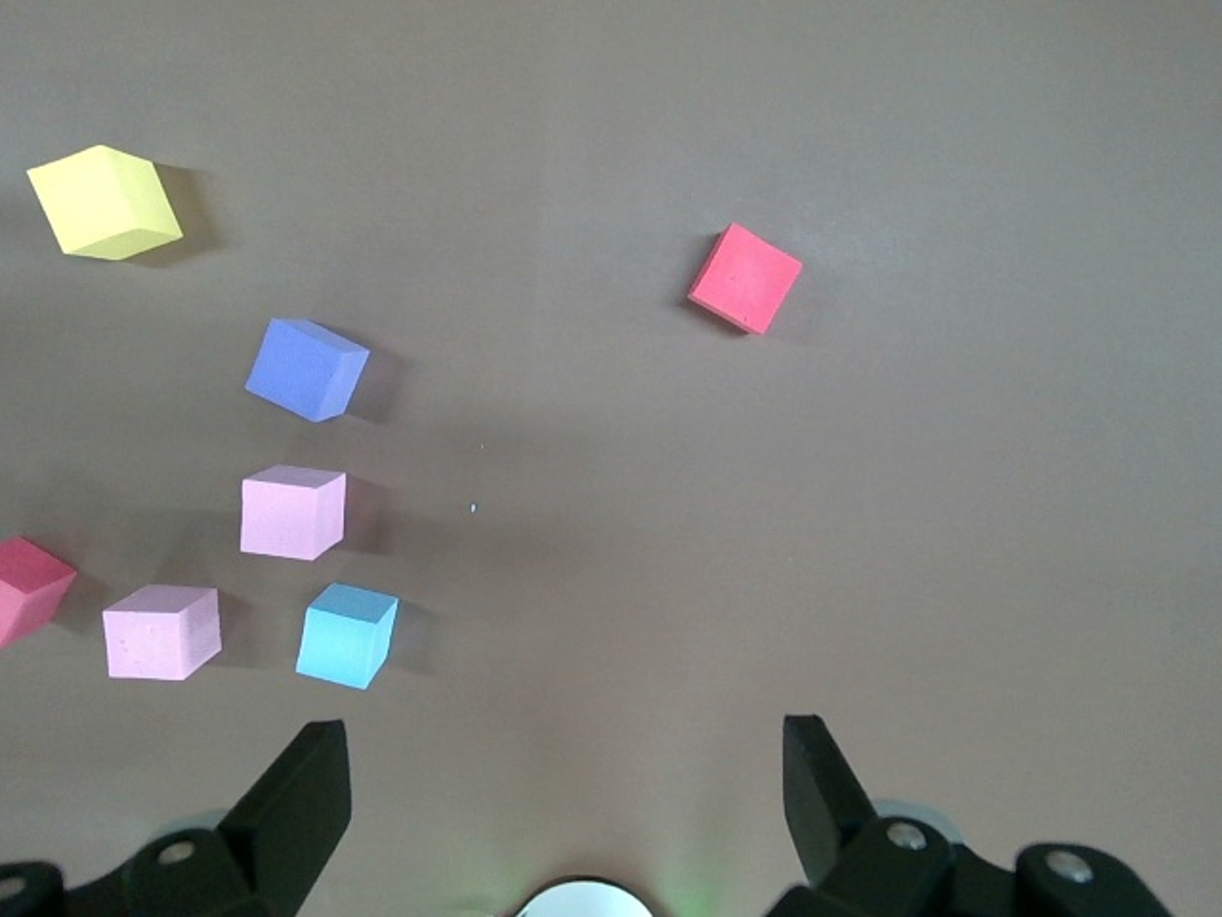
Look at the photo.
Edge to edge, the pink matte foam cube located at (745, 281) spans 62 millimetres.
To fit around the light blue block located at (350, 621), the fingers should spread 69 millimetres.
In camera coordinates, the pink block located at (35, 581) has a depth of 611 millimetres.
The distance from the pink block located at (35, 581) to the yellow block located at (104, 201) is 319 millimetres.
